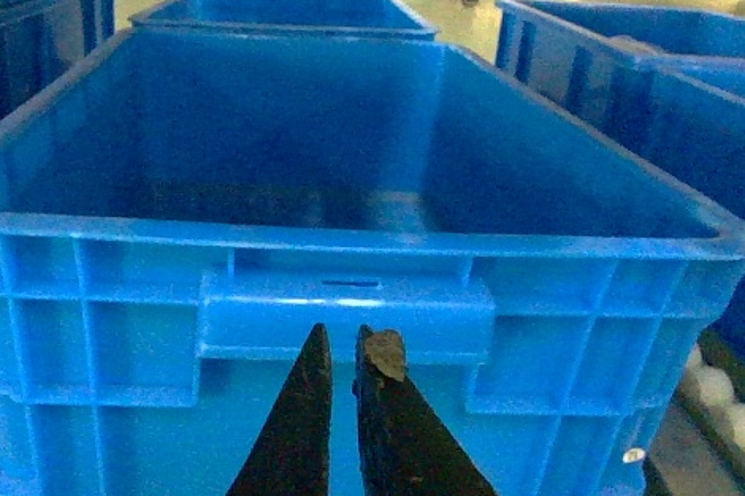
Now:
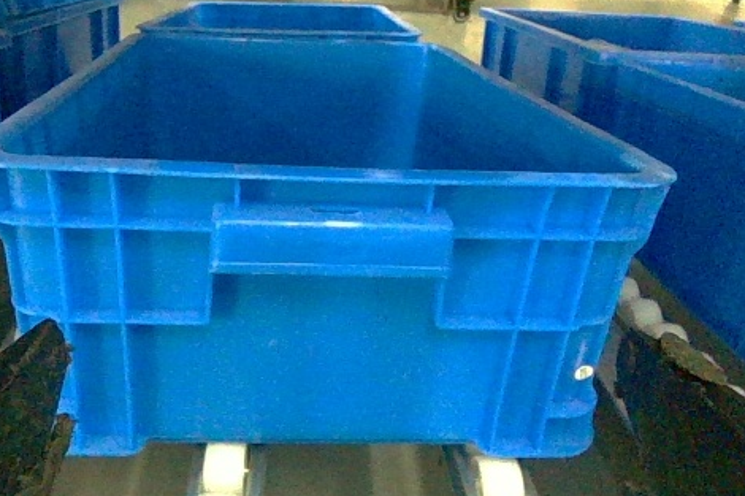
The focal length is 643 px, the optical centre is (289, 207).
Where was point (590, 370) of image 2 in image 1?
[641, 452]
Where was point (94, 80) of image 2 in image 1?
[73, 91]
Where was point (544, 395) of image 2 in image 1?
[588, 483]
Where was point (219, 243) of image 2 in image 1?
[208, 323]
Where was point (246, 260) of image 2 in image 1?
[241, 344]
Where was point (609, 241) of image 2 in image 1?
[678, 318]
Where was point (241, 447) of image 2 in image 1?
out of view
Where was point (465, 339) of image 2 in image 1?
[498, 423]
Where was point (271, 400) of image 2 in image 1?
hidden
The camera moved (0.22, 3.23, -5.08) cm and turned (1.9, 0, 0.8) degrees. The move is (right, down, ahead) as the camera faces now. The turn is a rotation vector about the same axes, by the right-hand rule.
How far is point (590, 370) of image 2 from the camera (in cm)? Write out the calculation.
Match in image 1: (641, 452)
Lens distortion: small
Corrected for the turn = (641, 452) rotated by (-1.9, 0, -0.8) degrees = (649, 472)
Shift in y = 472 - 370 = 102 px
Pixels from centre = 472 - 207 = 265 px
Depth = (focal length * move down - pixels from centre * move ahead) / shift = (643 * 3.23 - 265 * (-5.08)) / 102 = (2076.89 - (-1346.2)) / 102 = 3423.09 / 102 = 33.6 cm
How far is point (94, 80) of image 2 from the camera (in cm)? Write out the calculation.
Match in image 1: (73, 91)
Lens distortion: small
Corrected for the turn = (73, 91) rotated by (-1.9, 0, -0.8) degrees = (73, 116)
Shift in y = 116 - 80 = 36 px
Pixels from centre = 116 - 207 = -91 px
Depth = (focal length * move down - pixels from centre * move ahead) / shift = (643 * 3.23 - (-91) * (-5.08)) / 36 = (2076.89 - 462.28) / 36 = 1614.61 / 36 = 44.9 cm
